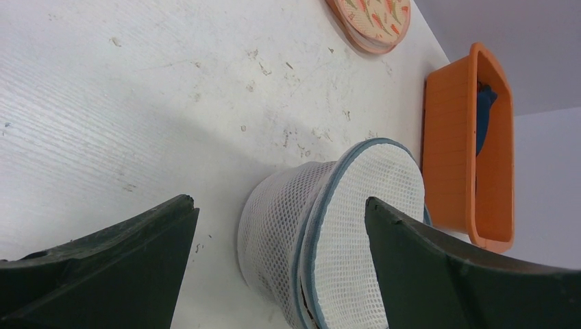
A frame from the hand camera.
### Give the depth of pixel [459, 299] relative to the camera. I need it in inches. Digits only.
2.6

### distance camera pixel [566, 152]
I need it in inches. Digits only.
29.4

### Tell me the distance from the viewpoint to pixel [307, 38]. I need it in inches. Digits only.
15.5

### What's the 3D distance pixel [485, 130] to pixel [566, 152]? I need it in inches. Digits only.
11.2

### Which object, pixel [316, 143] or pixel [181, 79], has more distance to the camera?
pixel [316, 143]

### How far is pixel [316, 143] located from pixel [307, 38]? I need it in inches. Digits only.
5.5

